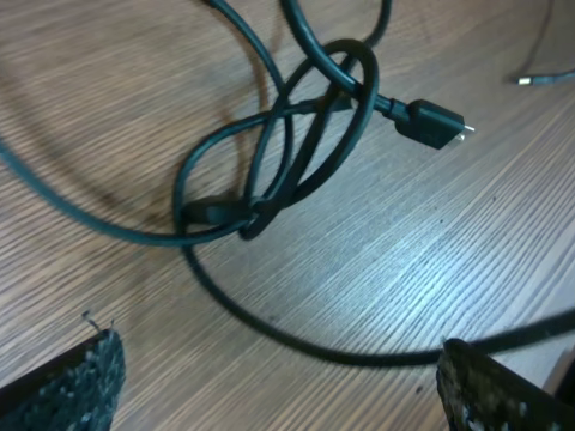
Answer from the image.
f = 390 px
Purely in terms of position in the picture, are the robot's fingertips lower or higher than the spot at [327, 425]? In the picture, the robot's fingertips appear higher than the spot at [327, 425].
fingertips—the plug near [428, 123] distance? My estimate: 0.096 m.
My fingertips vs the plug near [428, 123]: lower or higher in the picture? In the picture, the fingertips appear lower than the plug near [428, 123].
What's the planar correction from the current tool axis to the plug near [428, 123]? It's 0.052 m right and 0.041 m up in the gripper's frame.
